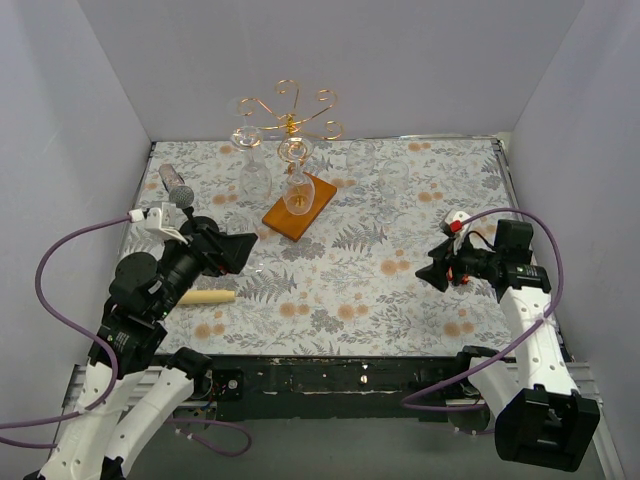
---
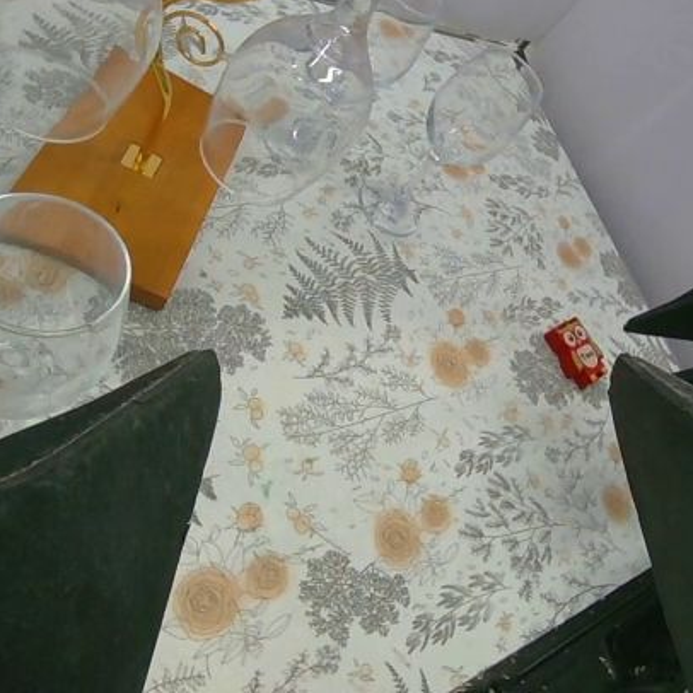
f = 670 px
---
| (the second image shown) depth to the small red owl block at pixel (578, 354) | 70.7 cm. |
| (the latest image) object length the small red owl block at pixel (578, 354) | 7.1 cm. |
